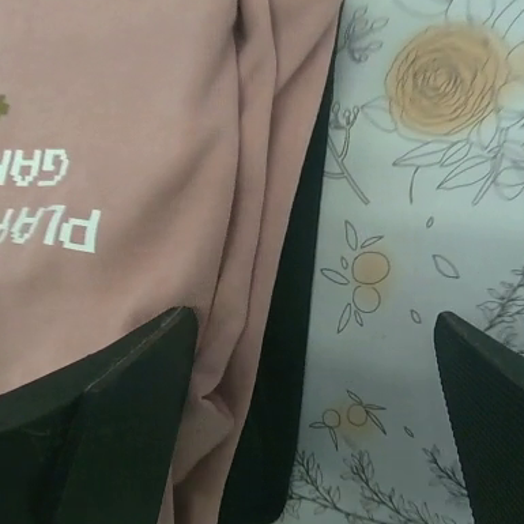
how far forward must the claw go to be level with the pink cloth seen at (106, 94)
Answer in millimetres. A rough figure will do. Reply in plain English.
Answer: Ignoring sideways offset, the pink cloth is ahead of the fingertips along the gripper's pointing direction by 64 mm.
distance left right from fingers to the pink cloth? Answer in millimetres. A rough figure will do. Reply in plain English.
Answer: The left-right offset of the pink cloth with respect to the end effector is 65 mm left.
